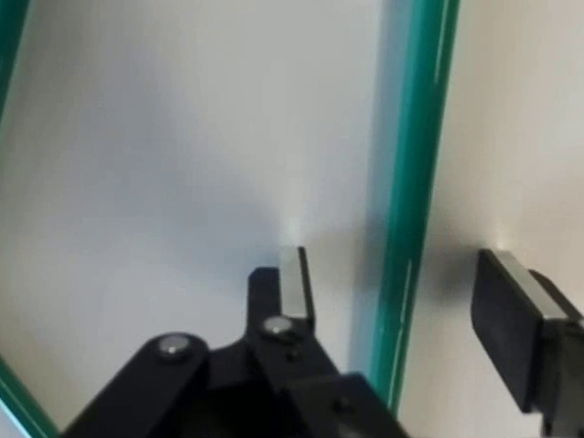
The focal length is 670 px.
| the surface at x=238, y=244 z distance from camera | 6.6 inches |
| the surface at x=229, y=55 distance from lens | 5.6 inches |
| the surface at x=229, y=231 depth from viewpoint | 6.5 inches |
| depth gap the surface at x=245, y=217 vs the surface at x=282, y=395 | 2.3 inches |
